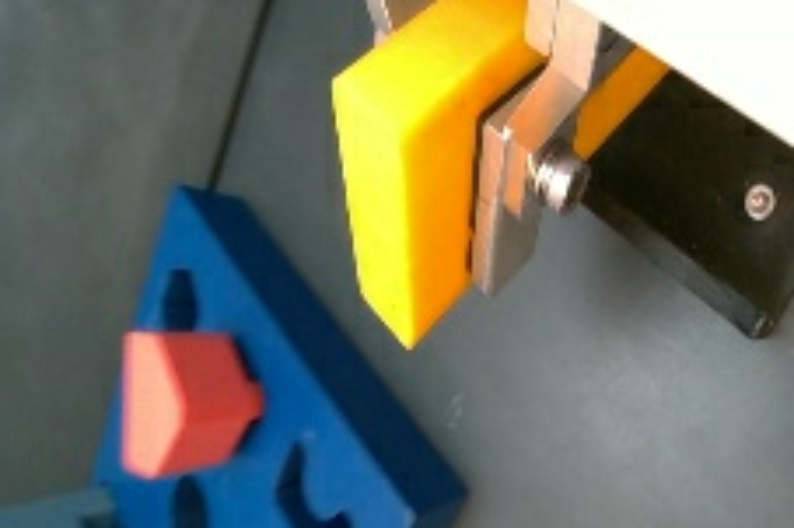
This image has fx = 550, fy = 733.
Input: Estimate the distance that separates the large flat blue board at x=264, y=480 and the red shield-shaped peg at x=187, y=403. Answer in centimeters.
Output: About 5.8 centimeters
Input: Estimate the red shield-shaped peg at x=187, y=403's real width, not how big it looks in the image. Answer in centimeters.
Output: About 6.9 centimeters
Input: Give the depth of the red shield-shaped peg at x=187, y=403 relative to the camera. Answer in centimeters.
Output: About 25.5 centimeters
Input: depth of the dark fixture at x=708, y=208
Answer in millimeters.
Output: About 213 millimeters
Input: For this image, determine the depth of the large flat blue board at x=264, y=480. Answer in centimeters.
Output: About 29.5 centimeters
